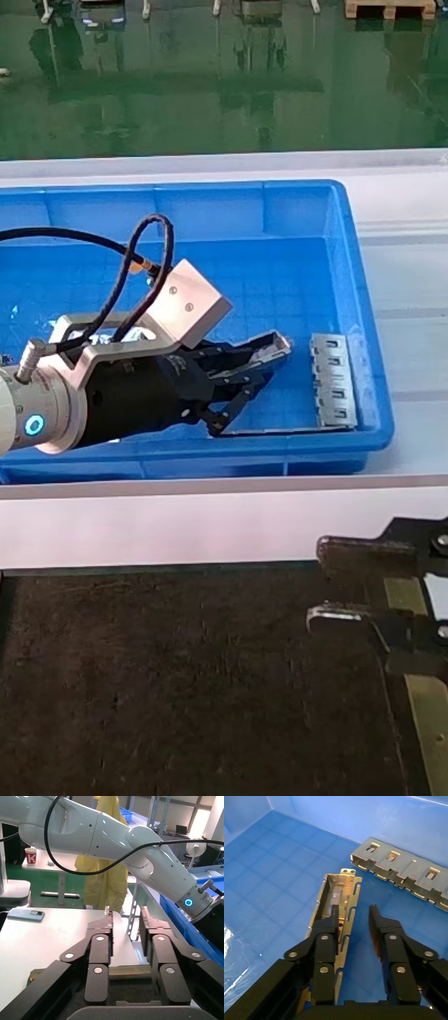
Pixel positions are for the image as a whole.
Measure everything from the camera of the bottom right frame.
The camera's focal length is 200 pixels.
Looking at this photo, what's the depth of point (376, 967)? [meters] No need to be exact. about 0.16 m
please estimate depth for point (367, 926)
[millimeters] about 183 mm
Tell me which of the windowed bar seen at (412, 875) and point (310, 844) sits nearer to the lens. the windowed bar seen at (412, 875)
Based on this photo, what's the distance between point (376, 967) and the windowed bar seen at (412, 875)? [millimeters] about 90 mm
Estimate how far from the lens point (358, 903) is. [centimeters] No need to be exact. about 20 cm
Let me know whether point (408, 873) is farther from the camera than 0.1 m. yes
